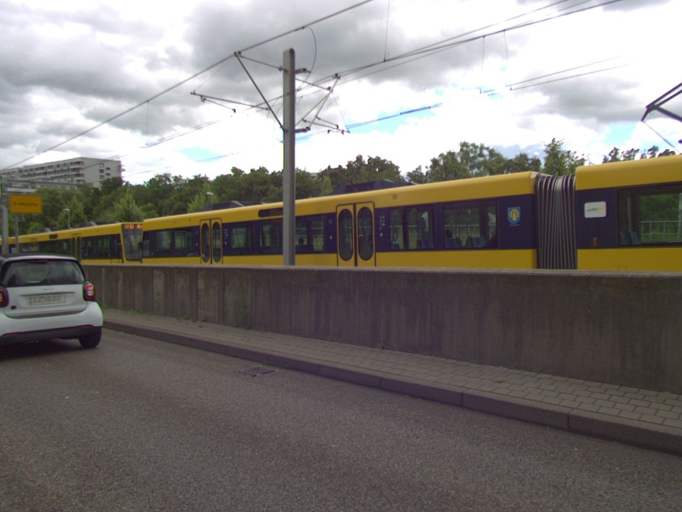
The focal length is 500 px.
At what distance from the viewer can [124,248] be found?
24.1 metres

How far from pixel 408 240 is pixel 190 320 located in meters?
8.19

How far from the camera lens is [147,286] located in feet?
36.7

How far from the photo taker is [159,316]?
10545 mm

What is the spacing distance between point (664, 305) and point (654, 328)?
225mm

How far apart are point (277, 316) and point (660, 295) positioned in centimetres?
536

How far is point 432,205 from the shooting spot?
491 inches

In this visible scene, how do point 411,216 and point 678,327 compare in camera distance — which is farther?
point 411,216

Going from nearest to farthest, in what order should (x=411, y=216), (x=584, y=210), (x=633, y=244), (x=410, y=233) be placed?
(x=633, y=244) < (x=584, y=210) < (x=410, y=233) < (x=411, y=216)

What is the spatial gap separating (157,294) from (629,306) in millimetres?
9077

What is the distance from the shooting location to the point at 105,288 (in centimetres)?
720

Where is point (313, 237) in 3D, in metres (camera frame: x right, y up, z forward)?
(-0.84, 0.55, 15.41)

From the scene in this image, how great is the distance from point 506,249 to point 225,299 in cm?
636

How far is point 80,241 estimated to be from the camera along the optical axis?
2782cm

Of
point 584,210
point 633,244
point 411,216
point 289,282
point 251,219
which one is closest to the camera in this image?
point 289,282

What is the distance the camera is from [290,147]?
14814 mm

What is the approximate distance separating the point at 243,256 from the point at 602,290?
14331 mm

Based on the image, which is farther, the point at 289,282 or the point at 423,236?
the point at 423,236

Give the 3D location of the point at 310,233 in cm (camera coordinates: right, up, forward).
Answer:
(-95, 69, 1545)

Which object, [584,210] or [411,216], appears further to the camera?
[411,216]

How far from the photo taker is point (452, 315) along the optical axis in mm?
5920

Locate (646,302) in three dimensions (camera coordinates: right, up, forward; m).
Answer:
(2.83, -0.42, 4.54)

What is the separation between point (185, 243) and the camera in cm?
2017
